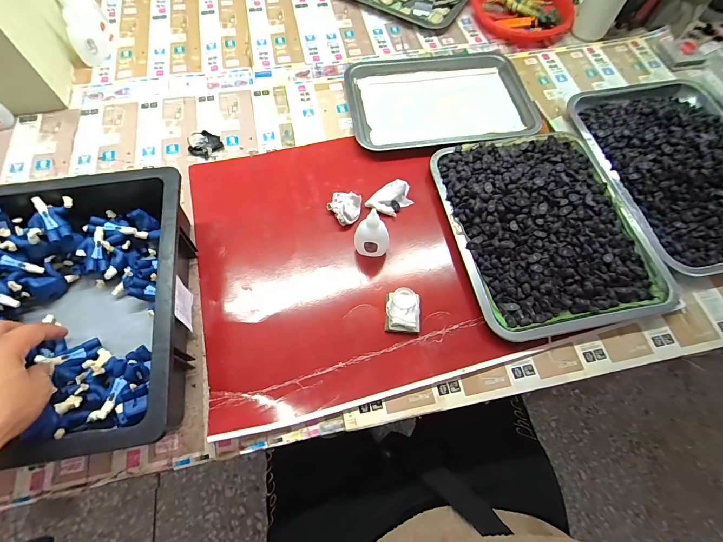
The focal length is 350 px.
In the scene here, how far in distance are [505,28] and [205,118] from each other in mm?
591

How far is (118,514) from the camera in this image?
932 mm

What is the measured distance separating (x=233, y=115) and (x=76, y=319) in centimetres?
39.0

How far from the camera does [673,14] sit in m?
0.635

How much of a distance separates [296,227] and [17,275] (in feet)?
1.094

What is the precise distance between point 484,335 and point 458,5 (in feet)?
2.209

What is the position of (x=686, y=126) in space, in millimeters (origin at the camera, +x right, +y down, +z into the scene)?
(459, -205, 489)

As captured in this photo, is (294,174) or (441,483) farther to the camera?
(294,174)

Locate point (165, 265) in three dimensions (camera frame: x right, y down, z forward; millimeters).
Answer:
(-211, -6, 372)

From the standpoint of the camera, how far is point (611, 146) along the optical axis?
0.522 metres

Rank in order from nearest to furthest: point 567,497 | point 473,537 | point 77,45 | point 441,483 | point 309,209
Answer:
point 473,537 → point 441,483 → point 309,209 → point 77,45 → point 567,497

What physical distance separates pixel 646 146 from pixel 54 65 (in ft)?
3.085

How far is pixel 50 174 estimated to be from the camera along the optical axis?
1.738 ft

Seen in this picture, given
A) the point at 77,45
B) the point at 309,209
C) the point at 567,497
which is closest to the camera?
the point at 309,209

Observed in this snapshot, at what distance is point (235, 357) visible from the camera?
42.3cm

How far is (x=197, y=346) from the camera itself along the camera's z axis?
1.399ft

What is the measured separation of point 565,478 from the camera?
98.3cm

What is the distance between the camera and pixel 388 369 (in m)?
0.420

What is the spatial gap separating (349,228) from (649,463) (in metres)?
1.179

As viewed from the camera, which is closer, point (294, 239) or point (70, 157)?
point (294, 239)

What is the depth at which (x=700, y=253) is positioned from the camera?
1.516ft

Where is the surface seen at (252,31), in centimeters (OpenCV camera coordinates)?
(-21.4, -47.4, 68.5)
